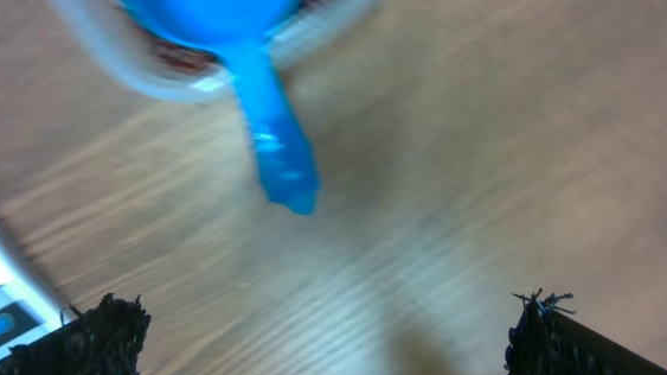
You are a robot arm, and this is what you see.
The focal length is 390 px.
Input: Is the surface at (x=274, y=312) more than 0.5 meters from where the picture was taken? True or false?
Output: False
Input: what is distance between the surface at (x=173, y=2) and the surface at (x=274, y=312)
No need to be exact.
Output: 22 centimeters
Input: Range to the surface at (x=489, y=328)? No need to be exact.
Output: It's 32 centimeters away.
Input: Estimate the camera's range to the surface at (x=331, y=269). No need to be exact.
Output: Its depth is about 29 centimeters.
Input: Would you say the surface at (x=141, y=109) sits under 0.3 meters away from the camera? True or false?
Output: True
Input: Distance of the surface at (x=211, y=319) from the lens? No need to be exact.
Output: Somewhere near 30 centimeters.
